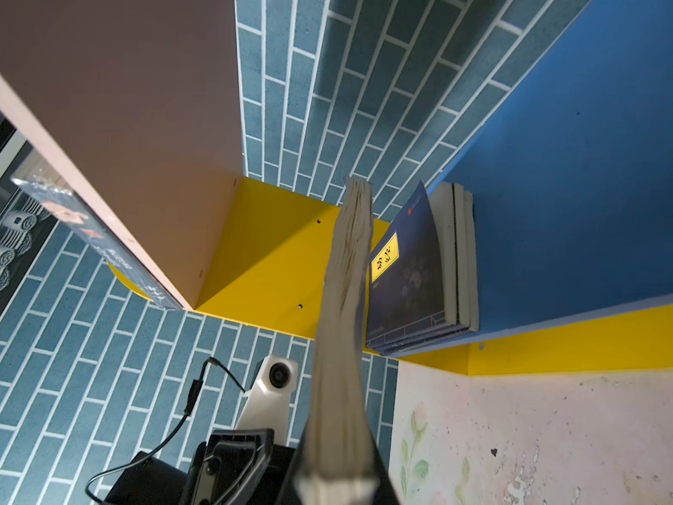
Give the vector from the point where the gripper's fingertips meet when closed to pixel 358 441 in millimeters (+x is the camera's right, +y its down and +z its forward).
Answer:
(7, -13, -28)

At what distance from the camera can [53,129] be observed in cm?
10.4

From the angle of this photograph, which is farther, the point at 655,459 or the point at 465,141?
the point at 465,141

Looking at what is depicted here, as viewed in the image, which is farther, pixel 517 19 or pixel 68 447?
pixel 68 447

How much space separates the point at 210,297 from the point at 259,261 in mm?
77

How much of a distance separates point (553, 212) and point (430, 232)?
0.308 ft

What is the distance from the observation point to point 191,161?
23.3 centimetres

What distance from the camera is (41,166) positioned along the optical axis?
5.29 inches

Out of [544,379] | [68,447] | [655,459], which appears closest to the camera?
[655,459]

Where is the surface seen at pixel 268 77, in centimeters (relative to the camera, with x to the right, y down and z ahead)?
(-11.6, -27.6, 49.4)

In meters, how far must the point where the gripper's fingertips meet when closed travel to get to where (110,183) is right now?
0.15

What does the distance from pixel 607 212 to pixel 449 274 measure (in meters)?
0.11

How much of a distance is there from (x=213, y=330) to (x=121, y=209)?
542 mm

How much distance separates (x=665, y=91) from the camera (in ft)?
0.49

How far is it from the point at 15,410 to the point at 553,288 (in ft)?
2.76

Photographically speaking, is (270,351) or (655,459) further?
(270,351)

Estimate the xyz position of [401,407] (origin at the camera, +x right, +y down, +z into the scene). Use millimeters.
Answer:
(135, 302, 584)

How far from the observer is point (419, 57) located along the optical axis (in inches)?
16.68

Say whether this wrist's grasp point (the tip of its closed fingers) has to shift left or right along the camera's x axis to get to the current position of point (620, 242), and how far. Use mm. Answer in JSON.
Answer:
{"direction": "right", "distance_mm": 148}

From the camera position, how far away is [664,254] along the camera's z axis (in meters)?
0.13

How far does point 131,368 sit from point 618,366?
755 mm

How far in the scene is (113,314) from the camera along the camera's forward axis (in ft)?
1.96

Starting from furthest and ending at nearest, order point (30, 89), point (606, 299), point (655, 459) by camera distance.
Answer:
point (655, 459), point (606, 299), point (30, 89)

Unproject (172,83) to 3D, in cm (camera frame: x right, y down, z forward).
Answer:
(-10.2, -9.7, 17.9)

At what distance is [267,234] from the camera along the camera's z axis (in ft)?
1.35

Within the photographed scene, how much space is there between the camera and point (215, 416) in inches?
22.95

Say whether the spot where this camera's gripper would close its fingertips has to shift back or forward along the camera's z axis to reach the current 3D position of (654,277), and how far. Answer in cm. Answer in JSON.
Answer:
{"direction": "forward", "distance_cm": 4.0}
